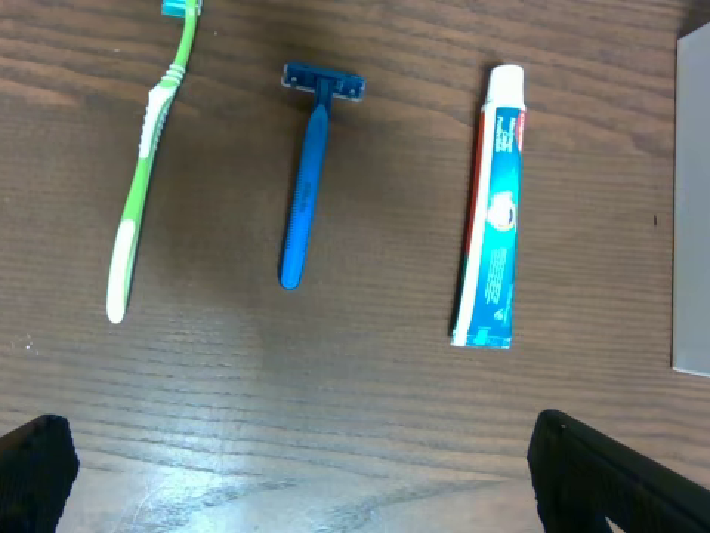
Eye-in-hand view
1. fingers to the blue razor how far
About 19.5 cm from the blue razor.
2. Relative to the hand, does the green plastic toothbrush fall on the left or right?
The green plastic toothbrush? left.
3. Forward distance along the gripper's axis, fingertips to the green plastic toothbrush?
13.3 cm along the approach axis.
